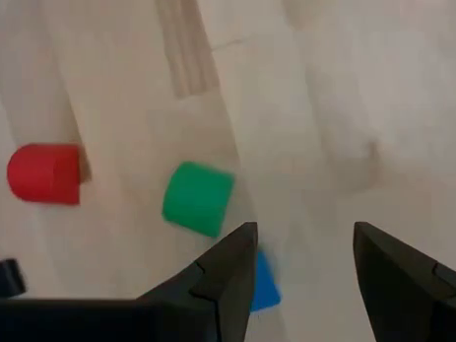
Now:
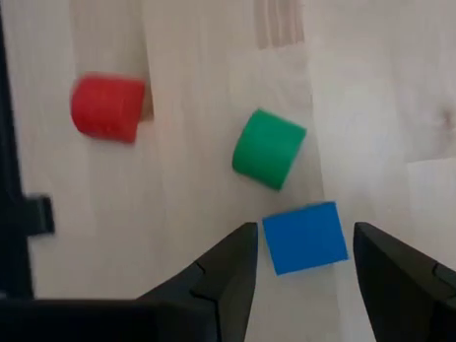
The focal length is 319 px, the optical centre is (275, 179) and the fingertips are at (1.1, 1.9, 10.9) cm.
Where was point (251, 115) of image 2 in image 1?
[179, 166]
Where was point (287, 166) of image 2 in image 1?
[220, 214]
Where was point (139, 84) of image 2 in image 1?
[73, 148]
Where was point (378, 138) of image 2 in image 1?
[305, 176]
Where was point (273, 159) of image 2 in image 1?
[206, 208]
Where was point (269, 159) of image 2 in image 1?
[202, 209]
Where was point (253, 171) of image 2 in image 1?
[188, 221]
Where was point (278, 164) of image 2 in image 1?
[211, 212]
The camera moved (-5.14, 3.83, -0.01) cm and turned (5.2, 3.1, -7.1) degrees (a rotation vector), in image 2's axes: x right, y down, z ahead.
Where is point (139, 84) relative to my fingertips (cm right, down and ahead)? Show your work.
Match in image 1: (73, 148)
Lens distortion: small
Corrected for the turn = (73, 148) rotated by (-5.2, -3.1, 7.1) degrees = (54, 150)
Shift in x = 54 - 139 = -85 px
Pixels from centre = 54 - 275 = -221 px
Depth = (focal length · move right - pixels from centre · move ahead) / shift = (319 · (-5.14) - (-221) · (-0.01)) / (-85) = (-1639.66 - 2.21) / (-85) = -1641.87 / (-85) = 19.3 cm
Right of the camera = (x - centre x) · depth / focal length = (139 - 275) · 19.3 / 319 = -8.2 cm
Down from the camera = (y - centre y) · depth / focal length = (84 - 179) · 19.3 / 319 = -5.7 cm
From the fingertips = (right, down, depth) - fingertips = (-8.2, -5.7, 19.3) - (1.1, 1.9, 10.9) = (-9.3, -7.6, 8.4) cm
Between the fingers? no
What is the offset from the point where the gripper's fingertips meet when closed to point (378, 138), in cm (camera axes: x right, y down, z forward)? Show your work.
Match in image 1: (305, 176)
Lens distortion: small
Corrected for the turn = (305, 176) rotated by (-5.2, -3.1, 7.1) degrees = (286, 208)
Shift in x = 286 - 378 = -92 px
Pixels from centre = 286 - 275 = 11 px
Depth = (focal length · move right - pixels from centre · move ahead) / shift = (319 · (-5.14) - 11 · (-0.01)) / (-92) = (-1639.66 - (-0.11)) / (-92) = -1639.55 / (-92) = 17.8 cm
Right of the camera = (x - centre x) · depth / focal length = (378 - 275) · 17.8 / 319 = 5.7 cm
Down from the camera = (y - centre y) · depth / focal length = (138 - 179) · 17.8 / 319 = -2.3 cm
From the fingertips = (right, down, depth) - fingertips = (5.7, -2.3, 17.8) - (1.1, 1.9, 10.9) = (4.6, -4.2, 6.9) cm
Between the fingers? no
